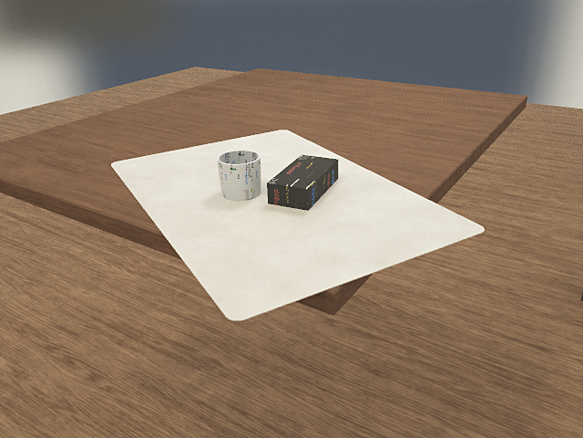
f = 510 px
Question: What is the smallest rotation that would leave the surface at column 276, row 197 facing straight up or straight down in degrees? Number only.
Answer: 90

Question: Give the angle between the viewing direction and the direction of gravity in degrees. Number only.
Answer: 63

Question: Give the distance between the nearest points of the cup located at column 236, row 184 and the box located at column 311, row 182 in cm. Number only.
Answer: 2.2

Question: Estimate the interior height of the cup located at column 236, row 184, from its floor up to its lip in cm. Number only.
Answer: 4.6

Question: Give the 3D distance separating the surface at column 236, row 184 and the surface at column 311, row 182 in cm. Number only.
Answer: 9.9

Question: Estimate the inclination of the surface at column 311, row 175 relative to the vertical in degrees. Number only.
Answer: 90

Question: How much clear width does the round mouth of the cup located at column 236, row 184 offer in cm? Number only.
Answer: 5.3

